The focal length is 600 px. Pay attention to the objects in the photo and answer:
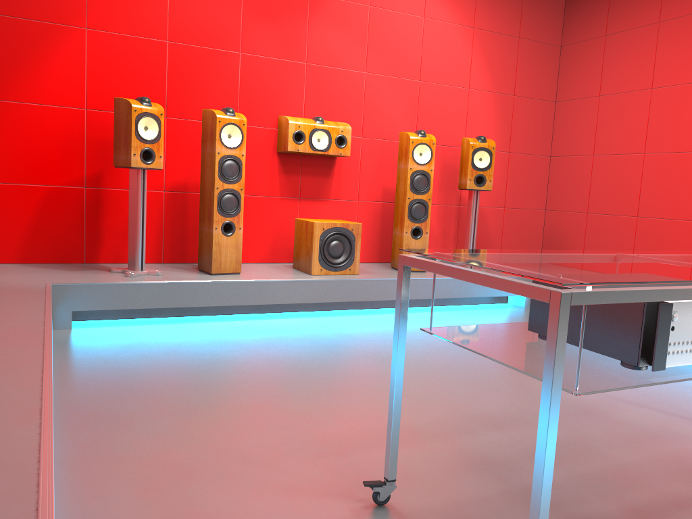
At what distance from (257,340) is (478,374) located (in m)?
1.18

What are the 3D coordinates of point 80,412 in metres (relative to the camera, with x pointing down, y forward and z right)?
(0.54, 2.11, -0.94)

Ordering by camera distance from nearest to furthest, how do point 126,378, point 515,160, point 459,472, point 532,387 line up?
point 459,472, point 126,378, point 532,387, point 515,160

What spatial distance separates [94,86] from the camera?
3.85 m

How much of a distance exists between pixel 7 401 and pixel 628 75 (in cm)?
495

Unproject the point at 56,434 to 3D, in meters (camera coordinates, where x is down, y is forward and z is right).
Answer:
(0.56, 1.92, -0.93)

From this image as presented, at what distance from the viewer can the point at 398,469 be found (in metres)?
1.82

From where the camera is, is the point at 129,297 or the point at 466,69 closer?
the point at 129,297

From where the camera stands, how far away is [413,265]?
4.83ft

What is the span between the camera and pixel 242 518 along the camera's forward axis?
1.50m

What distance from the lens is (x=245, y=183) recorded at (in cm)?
437

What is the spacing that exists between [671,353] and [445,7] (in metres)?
4.29

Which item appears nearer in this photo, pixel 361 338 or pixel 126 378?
pixel 126 378

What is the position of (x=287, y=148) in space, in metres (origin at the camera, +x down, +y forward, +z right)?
(-0.79, 4.24, -0.41)

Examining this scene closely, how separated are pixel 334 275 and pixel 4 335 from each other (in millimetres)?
2273

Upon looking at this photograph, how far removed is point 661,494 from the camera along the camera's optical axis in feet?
5.76

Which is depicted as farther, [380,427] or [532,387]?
[532,387]

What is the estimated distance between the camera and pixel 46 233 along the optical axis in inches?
151

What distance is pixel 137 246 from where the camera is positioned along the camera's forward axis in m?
3.61

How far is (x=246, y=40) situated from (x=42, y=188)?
1.70 metres

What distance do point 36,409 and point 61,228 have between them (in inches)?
106

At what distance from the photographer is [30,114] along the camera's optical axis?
3712 millimetres

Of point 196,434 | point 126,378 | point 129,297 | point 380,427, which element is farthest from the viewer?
point 129,297
